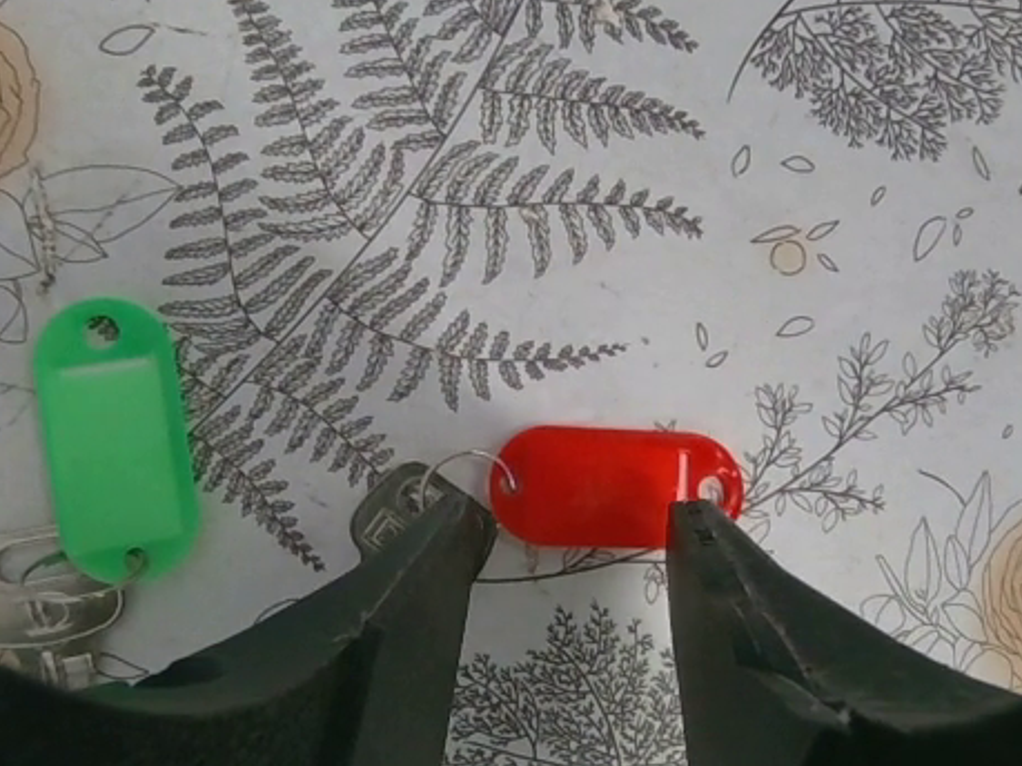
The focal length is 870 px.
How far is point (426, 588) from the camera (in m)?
0.105
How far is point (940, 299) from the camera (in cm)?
18.0
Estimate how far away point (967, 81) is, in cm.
18.4
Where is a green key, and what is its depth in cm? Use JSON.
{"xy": [107, 384], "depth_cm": 14.6}
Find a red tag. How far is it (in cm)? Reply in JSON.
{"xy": [573, 484], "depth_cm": 15.9}
